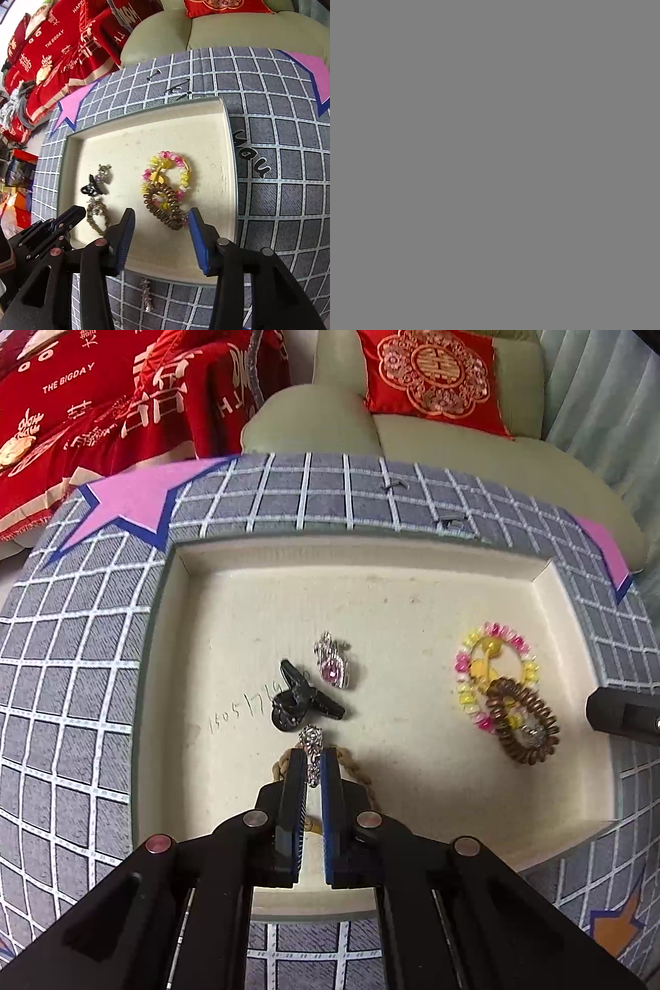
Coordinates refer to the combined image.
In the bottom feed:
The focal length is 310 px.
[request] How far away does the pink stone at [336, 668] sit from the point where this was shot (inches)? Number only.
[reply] 6.7
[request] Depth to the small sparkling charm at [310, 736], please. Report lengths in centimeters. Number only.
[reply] 15.7
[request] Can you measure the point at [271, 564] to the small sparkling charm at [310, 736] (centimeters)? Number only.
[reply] 11.9
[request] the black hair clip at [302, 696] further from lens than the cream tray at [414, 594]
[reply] no
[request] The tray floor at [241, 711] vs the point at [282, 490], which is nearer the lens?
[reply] tray floor at [241, 711]
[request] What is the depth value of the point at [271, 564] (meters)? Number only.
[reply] 0.206
